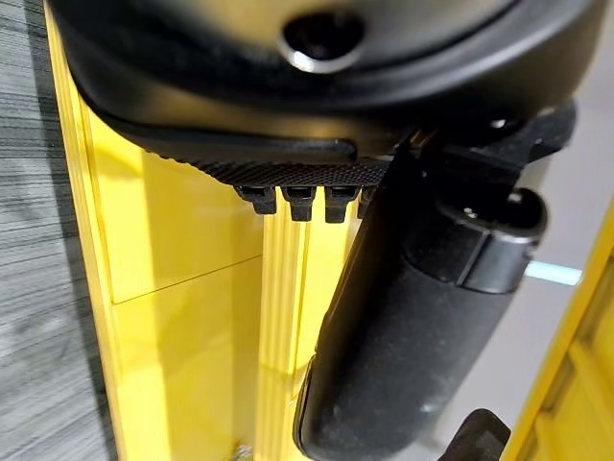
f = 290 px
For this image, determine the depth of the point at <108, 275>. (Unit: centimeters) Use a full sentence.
The point at <108, 275> appears at a camera distance of 52.1 centimeters.
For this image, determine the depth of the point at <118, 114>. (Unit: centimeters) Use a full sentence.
The point at <118, 114> appears at a camera distance of 5.4 centimeters.
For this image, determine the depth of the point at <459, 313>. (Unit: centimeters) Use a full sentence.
The point at <459, 313> appears at a camera distance of 6.9 centimeters.
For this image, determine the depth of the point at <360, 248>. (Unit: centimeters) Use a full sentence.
The point at <360, 248> appears at a camera distance of 8.0 centimeters.
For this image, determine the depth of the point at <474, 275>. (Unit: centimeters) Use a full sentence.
The point at <474, 275> appears at a camera distance of 6.4 centimeters.
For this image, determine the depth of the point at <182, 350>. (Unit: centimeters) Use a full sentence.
The point at <182, 350> appears at a camera distance of 70.8 centimeters.
